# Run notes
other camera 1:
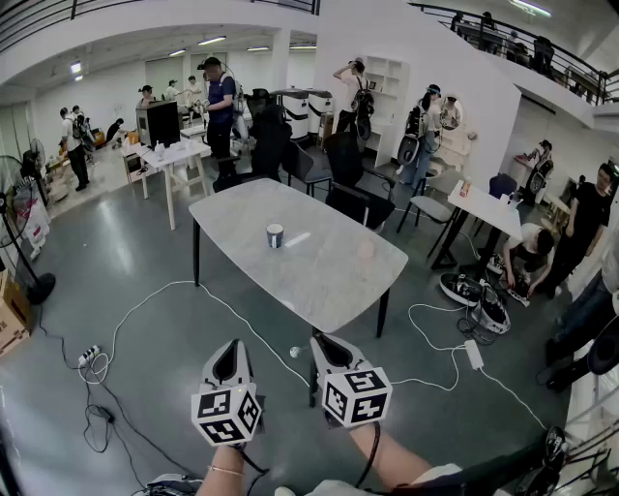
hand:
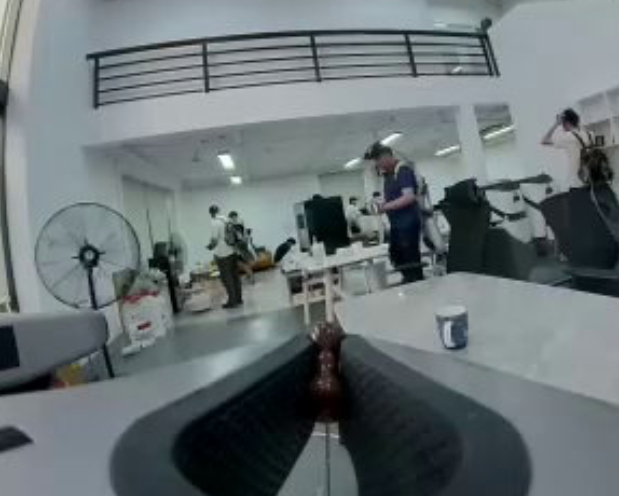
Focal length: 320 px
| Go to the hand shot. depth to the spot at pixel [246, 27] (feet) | 12.5 |
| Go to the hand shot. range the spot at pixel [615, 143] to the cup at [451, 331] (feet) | 12.0 |
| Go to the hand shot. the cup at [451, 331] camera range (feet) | 2.3 |
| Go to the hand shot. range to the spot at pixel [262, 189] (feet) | 22.1 |
